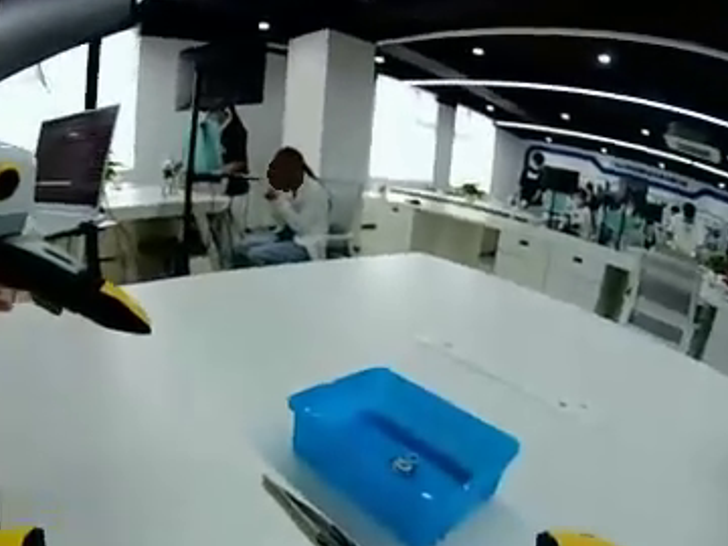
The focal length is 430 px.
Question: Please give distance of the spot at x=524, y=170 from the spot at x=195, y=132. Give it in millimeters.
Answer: 4760 millimeters

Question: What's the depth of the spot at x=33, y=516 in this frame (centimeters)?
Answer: 20 centimeters

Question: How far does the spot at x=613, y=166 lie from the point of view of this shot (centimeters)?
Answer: 512 centimeters

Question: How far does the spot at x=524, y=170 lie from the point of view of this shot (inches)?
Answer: 215 inches

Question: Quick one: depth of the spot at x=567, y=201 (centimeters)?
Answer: 485 centimeters

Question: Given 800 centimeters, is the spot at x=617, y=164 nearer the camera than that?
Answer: yes

